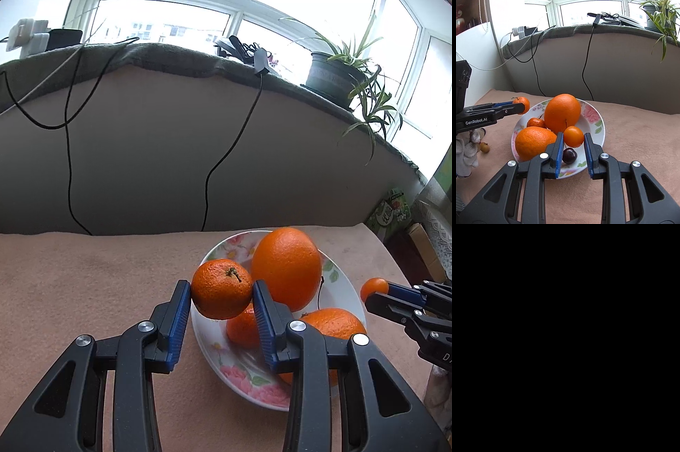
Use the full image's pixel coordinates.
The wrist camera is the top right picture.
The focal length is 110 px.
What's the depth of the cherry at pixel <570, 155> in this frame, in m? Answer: 0.147 meters
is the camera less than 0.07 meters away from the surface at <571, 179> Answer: No
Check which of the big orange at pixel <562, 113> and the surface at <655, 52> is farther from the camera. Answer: The surface at <655, 52>
